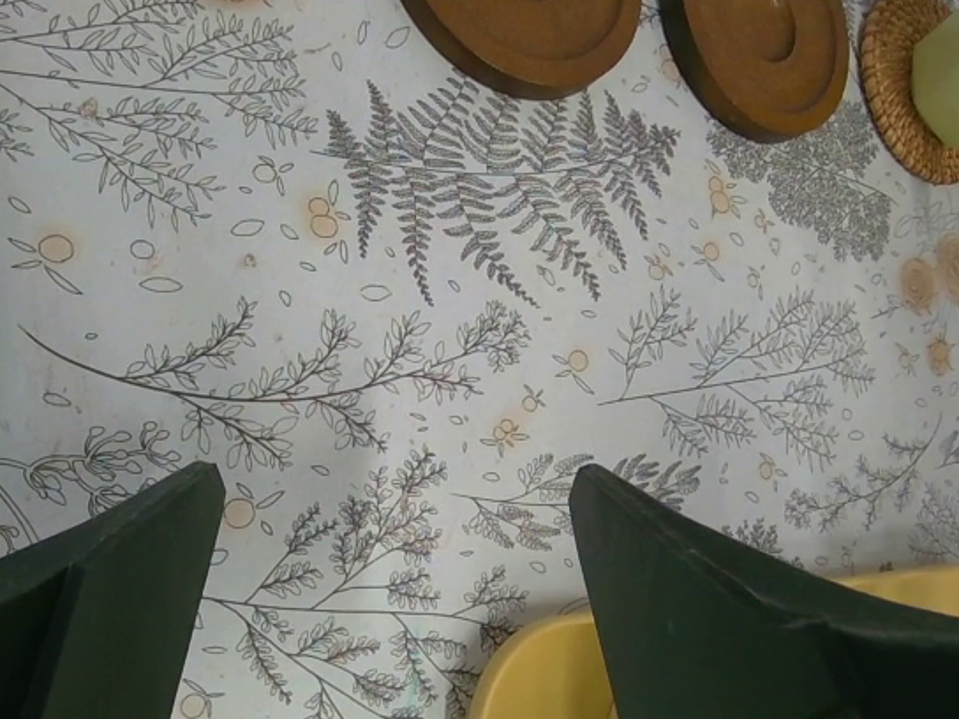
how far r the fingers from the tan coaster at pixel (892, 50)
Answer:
Measured from the fingertips, the tan coaster at pixel (892, 50) is 38.1 centimetres away.
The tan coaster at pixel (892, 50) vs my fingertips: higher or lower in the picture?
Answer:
In the picture, the tan coaster at pixel (892, 50) appears higher than the fingertips.
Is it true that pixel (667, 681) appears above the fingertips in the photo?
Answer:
No.
